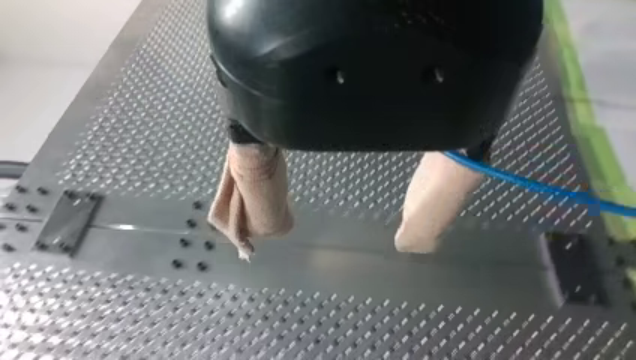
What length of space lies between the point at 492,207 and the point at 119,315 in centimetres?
47.5

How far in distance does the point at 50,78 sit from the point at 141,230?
48.96 inches

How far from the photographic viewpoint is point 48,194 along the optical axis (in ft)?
2.02

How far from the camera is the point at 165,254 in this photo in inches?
21.88

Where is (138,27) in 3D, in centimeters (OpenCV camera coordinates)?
(-35.2, -31.8, 87.4)

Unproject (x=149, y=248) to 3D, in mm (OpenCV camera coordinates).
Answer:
(-214, 66, 562)

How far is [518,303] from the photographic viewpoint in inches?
20.38

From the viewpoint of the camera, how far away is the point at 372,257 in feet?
1.82

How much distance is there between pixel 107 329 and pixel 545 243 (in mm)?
521

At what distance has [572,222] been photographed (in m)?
0.59

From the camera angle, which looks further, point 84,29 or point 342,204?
point 84,29

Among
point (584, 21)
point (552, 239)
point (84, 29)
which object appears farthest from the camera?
point (84, 29)

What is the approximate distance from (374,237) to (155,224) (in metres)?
0.28

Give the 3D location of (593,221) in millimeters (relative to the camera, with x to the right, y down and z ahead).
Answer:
(348, 35, 589)

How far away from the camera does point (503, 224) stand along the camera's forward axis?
58.7 cm

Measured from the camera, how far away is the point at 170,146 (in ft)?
2.21

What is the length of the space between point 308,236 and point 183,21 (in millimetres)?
558

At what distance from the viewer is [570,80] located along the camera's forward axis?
0.78 metres

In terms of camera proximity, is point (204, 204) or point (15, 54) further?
point (15, 54)

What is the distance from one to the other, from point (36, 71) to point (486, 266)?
164.2cm

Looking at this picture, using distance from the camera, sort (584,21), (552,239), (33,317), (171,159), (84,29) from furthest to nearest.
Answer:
1. (84,29)
2. (584,21)
3. (171,159)
4. (552,239)
5. (33,317)

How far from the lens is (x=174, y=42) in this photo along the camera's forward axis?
0.84 metres
